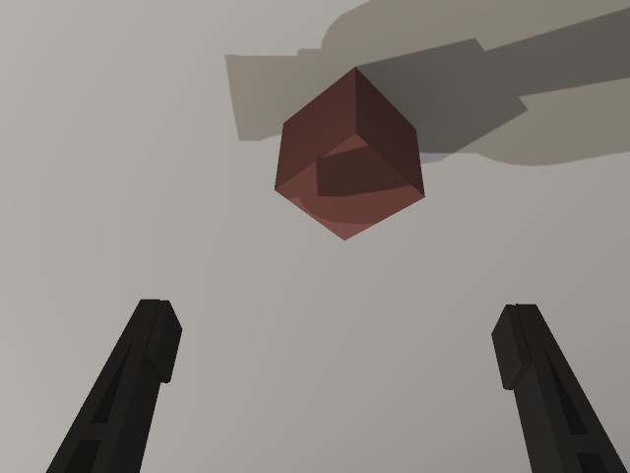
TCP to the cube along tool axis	4 centimetres
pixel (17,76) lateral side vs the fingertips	Left
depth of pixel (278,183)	13 centimetres
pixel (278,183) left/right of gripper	Left
